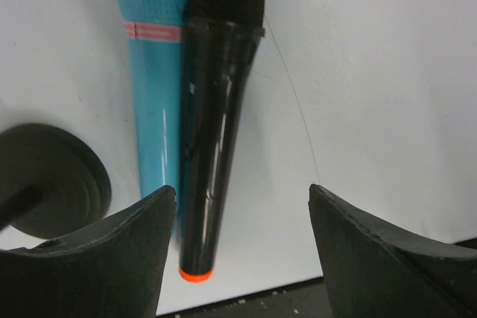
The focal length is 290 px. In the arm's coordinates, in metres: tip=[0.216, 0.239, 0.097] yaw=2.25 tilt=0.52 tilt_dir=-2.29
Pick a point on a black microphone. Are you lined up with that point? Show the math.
Black microphone: at (224, 31)
Where the gripper would land: (253, 141)
Error right in the picture: about -0.015 m
Error up in the picture: about 0.079 m
Picture right, in the arm's axes = (cos(yaw), sin(yaw)) = (cos(2.25), sin(2.25)) = (-0.628, 0.778)
Picture up, in the arm's axes = (-sin(yaw), cos(yaw)) = (-0.778, -0.628)
Move = error right * picture right + error up * picture up = -0.015 * (-0.628, 0.778) + 0.079 * (-0.778, -0.628) = (-0.052, -0.061) m
New position = tip + move = (0.216, 0.239) + (-0.052, -0.061) = (0.164, 0.178) m
Length of the move = sqrt((-0.052)^2 + (-0.061)^2) = 0.080 m
Lined up (within 0.02 m)? 0.080 >= 0.02, so no
